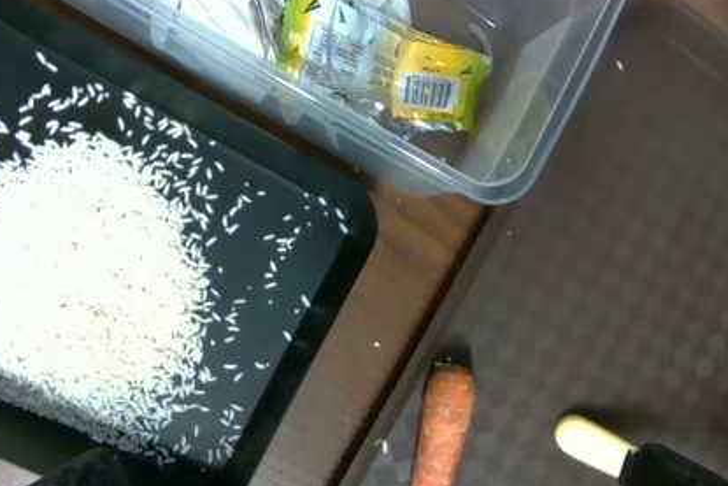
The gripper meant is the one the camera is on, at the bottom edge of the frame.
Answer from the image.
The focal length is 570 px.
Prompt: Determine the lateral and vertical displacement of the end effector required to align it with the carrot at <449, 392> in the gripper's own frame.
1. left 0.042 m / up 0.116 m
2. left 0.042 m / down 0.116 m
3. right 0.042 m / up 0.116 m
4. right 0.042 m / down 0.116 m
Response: 4.

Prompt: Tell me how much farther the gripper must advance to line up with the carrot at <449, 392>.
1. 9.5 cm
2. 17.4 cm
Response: 2.

